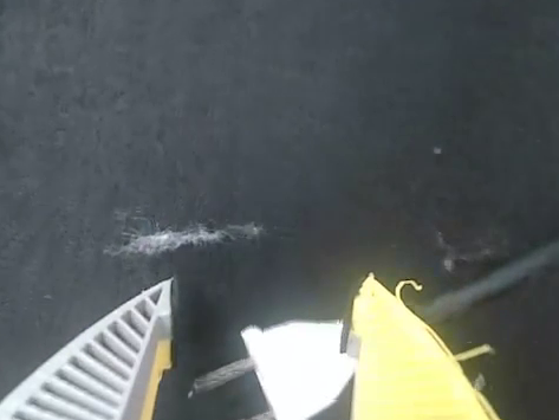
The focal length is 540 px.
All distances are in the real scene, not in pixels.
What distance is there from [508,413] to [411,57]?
0.289ft

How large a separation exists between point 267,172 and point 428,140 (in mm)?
39

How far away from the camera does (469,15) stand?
132 millimetres

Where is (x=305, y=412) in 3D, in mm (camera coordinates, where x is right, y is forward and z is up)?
(6, 129, -48)

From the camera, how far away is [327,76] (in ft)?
0.42

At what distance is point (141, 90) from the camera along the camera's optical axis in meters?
0.12

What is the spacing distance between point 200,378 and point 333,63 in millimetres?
81

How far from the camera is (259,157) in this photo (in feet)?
0.42

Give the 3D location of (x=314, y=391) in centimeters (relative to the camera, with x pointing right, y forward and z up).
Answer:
(0.8, 12.9, -4.3)

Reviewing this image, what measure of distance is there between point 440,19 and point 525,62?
23 millimetres

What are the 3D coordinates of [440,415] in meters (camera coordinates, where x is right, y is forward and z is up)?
(0.025, 0.087, -0.032)

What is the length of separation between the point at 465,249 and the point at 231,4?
0.261ft

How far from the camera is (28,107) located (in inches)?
4.73

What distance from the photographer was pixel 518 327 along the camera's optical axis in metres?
0.13

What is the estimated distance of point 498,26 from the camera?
13.3cm

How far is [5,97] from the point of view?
0.392 ft

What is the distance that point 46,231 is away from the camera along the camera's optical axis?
122 mm

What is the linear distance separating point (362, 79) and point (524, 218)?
0.167 feet
